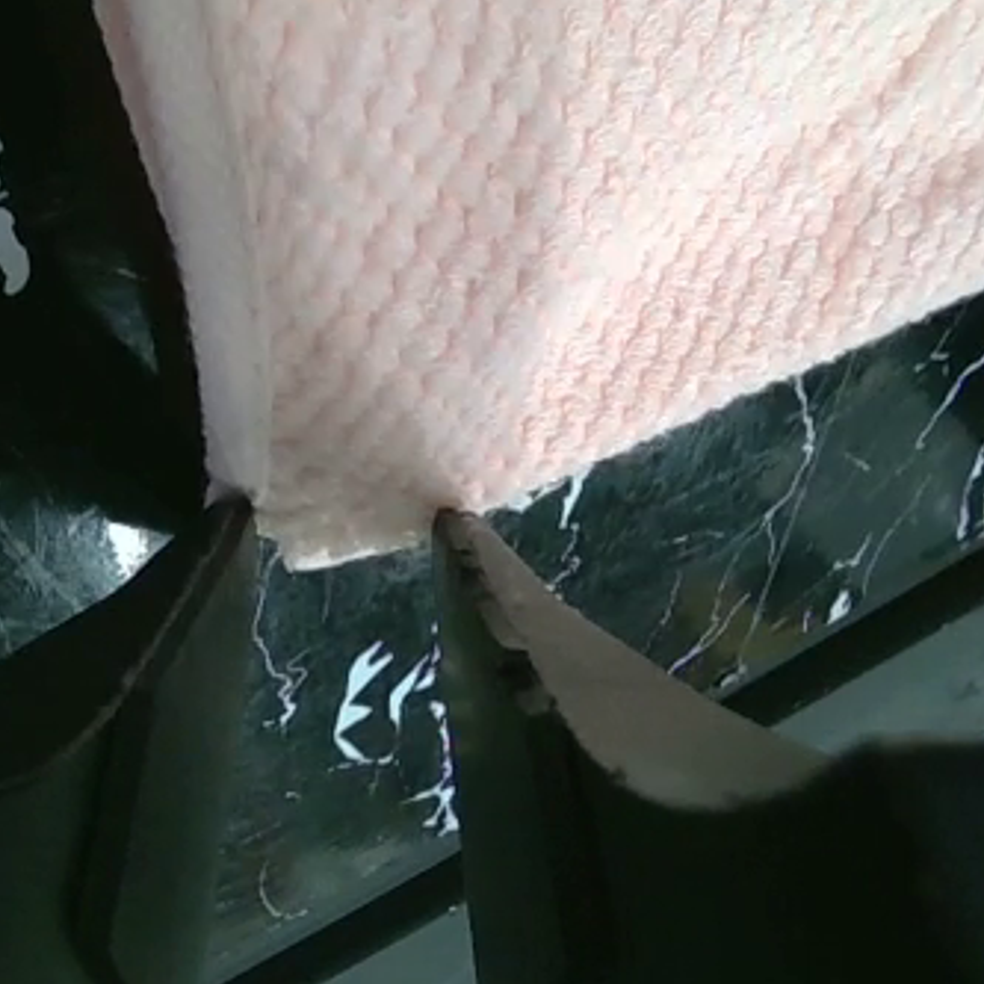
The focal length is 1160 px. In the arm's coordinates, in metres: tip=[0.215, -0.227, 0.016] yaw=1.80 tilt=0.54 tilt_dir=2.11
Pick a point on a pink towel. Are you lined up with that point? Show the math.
Pink towel: pixel (610, 36)
Spot straight below the gripper: (332, 535)
Gap right in the picture ≈ 0.031 m
Gap up in the picture ≈ 0.063 m
Picture right, in the arm's axes = (cos(yaw), sin(yaw)) = (cos(1.80), sin(1.80)) = (-0.227, 0.974)
Picture up, in the arm's axes = (-sin(yaw), cos(yaw)) = (-0.974, -0.227)
Move = gap right × picture right + gap up × picture up = 0.031 × (-0.227, 0.974) + 0.063 × (-0.974, -0.227) = (-0.068, 0.016) m
New position = tip + move = (0.215, -0.227) + (-0.068, 0.016) = (0.147, -0.211) m
Length of the move = √((-0.068)² + 0.016²) = 0.070 m
Lined up (within 0.02 m)? 0.070 ≥ 0.02, so no
